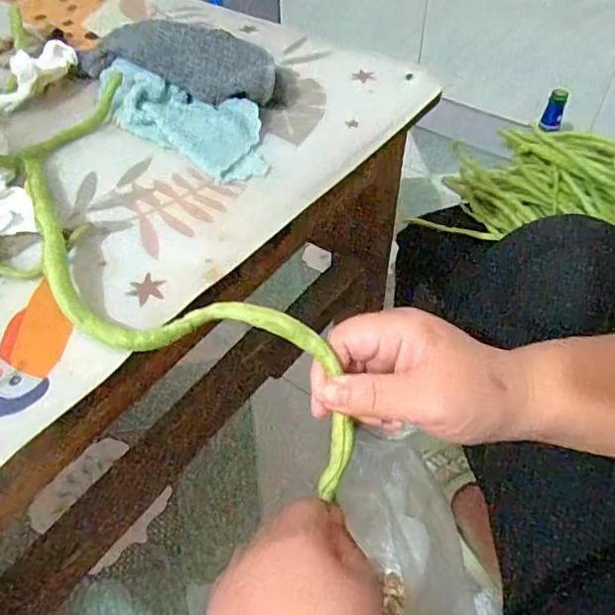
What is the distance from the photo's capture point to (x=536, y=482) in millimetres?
415

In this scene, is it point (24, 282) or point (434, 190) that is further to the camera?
point (434, 190)

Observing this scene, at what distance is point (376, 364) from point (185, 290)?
0.353ft

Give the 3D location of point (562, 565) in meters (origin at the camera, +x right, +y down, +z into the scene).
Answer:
(0.171, 0.173, 0.384)

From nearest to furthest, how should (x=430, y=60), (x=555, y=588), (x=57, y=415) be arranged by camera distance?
1. (x=57, y=415)
2. (x=555, y=588)
3. (x=430, y=60)

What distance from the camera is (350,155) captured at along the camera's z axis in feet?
1.305

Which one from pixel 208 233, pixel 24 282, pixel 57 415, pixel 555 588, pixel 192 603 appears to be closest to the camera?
pixel 57 415

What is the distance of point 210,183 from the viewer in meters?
0.371

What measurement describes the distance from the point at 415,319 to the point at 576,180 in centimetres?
53.7

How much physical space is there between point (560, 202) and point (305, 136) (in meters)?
0.434

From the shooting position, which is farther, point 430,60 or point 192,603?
point 430,60

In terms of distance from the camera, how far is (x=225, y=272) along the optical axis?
1.042 feet

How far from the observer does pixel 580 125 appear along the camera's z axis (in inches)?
43.63

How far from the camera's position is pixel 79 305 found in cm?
28.3

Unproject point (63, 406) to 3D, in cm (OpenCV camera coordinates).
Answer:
(-11.2, 4.6, 26.5)

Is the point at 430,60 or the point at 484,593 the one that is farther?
the point at 430,60

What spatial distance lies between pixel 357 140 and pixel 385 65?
11.0cm

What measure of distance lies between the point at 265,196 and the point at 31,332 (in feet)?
0.524

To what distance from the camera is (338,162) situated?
392 mm

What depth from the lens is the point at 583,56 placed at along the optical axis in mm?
1015

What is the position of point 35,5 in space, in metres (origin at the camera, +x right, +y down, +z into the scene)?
(-0.275, -0.305, 0.580)

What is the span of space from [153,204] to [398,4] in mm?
1030

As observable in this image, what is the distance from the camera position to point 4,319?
0.293 meters
